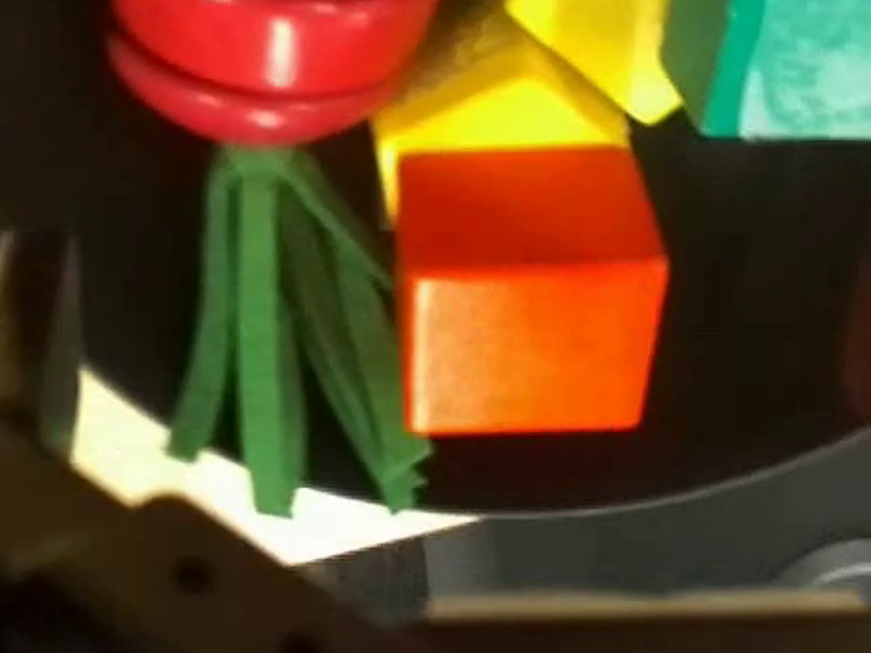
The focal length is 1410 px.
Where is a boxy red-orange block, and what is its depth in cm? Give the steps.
Pixel: (529, 242)
Edge pixels: (529, 151), (538, 431)
Span in the image = sqrt((538 - 529)^2 + (431 - 151)^2) = 280 px
Physical span: about 4.4 cm
Distance = focal length * physical span / span in the image = 1410 * 4.4 / 280 = 22.2 cm
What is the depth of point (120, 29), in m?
0.225
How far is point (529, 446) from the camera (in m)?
0.250
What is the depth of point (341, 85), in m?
0.211
